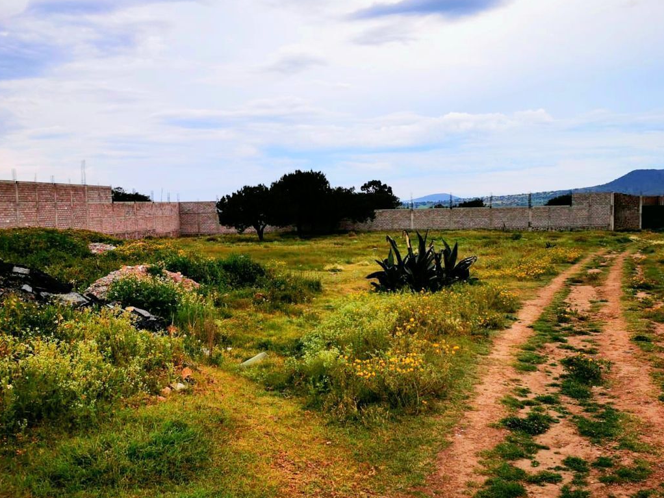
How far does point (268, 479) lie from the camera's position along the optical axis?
166 inches

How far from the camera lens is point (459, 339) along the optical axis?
8216mm

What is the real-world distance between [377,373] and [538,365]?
2628 millimetres

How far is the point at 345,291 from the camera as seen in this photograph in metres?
13.8

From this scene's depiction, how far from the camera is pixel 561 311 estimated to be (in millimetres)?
10346

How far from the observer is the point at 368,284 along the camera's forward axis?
49.5ft

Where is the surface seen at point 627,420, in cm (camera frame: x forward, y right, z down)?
(518, 310, 180)

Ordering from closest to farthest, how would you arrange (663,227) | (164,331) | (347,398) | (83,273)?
(347,398), (164,331), (83,273), (663,227)

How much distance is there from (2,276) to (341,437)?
6711mm

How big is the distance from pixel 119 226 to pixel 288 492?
113 ft

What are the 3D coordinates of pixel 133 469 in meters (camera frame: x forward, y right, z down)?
(4.19, -1.62, 1.81)

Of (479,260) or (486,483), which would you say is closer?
(486,483)

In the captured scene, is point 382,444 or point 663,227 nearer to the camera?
point 382,444

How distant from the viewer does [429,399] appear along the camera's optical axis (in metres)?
5.83

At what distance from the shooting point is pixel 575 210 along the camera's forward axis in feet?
135

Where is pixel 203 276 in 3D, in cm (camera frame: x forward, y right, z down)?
(1301, -328, 70)

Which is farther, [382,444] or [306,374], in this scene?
[306,374]

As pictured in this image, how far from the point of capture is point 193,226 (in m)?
45.4

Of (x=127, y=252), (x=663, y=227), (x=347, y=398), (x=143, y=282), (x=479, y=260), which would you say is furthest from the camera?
(x=663, y=227)

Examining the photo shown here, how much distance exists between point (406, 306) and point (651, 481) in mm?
5777

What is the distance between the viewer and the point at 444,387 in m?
6.11

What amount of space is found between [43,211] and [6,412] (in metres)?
26.8

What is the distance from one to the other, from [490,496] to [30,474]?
12.0ft
